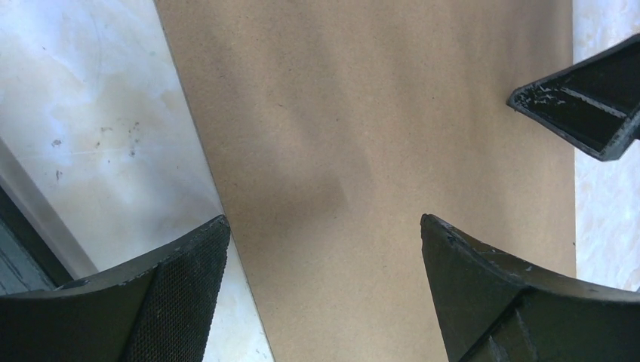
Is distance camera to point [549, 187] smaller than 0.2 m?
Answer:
No
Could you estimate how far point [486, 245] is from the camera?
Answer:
0.105 m
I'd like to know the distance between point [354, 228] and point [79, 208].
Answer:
0.130 m
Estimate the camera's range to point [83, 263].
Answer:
0.128 m
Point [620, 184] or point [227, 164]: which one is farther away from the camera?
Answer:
Point [620, 184]
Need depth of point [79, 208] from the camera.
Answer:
0.125 m
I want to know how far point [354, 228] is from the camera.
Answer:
0.188 m
